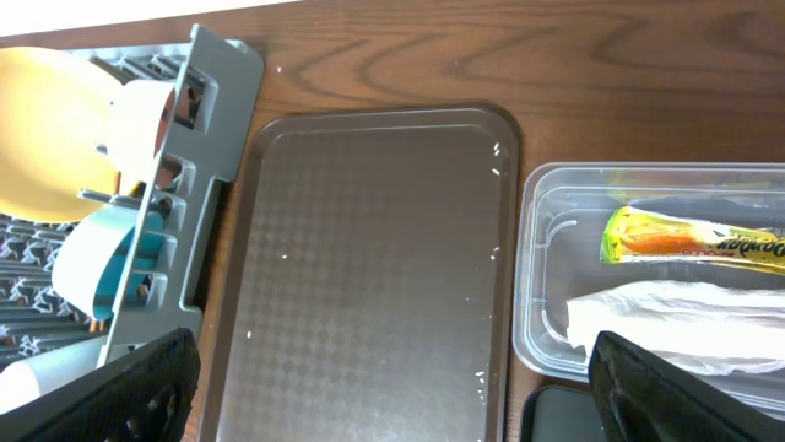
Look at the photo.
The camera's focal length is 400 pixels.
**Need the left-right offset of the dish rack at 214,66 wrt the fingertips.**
left: 190mm

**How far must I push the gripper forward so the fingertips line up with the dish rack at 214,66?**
379mm

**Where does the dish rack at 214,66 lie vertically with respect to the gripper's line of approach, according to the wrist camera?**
up: 44mm

